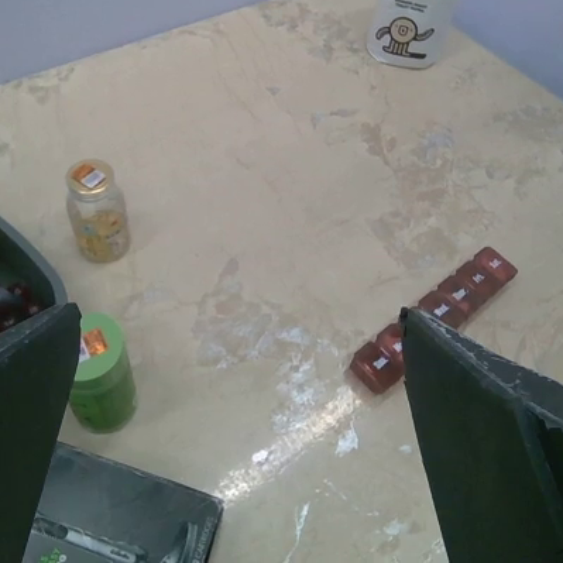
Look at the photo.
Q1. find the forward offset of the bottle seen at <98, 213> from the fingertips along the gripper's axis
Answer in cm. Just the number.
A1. 24.3

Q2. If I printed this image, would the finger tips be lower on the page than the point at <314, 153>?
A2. yes

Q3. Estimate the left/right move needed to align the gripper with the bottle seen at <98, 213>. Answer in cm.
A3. 13.6 left

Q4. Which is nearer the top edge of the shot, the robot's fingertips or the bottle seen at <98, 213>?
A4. the bottle seen at <98, 213>

